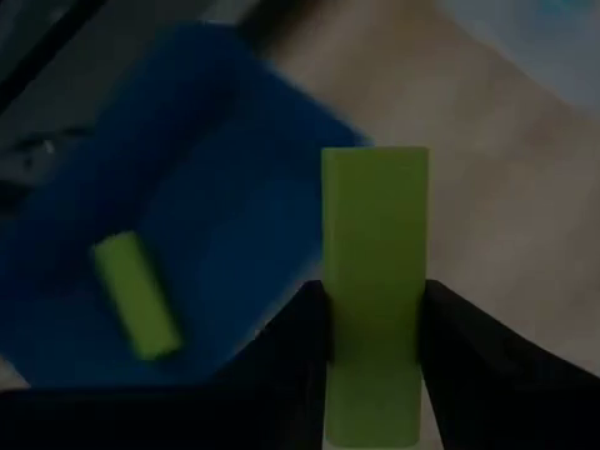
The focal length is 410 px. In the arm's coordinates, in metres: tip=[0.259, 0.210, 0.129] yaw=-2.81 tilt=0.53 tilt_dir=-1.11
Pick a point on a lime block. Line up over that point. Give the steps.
Lime block: at (373, 275)
Where the gripper would land: (375, 299)
Offset right in the image ≈ -0.001 m
Offset up in the image ≈ 0.004 m
Image right, in the arm's axes = (cos(yaw), sin(yaw)) = (cos(-2.81), sin(-2.81)) = (-0.946, -0.326)
Image up, in the arm's axes = (-sin(yaw), cos(yaw)) = (0.326, -0.946)
Move = offset right × image right + offset up × image up = -0.001 × (-0.946, -0.326) + 0.004 × (0.326, -0.946) = (0.002, -0.003) m
Goal = tip + move = (0.259, 0.210) + (0.002, -0.003) = (0.261, 0.207) m
Distance to move = √(0.002² + (-0.003)²) = 0.004 m
Lined up already (within 0.02 m)? 0.004 < 0.02, so yes
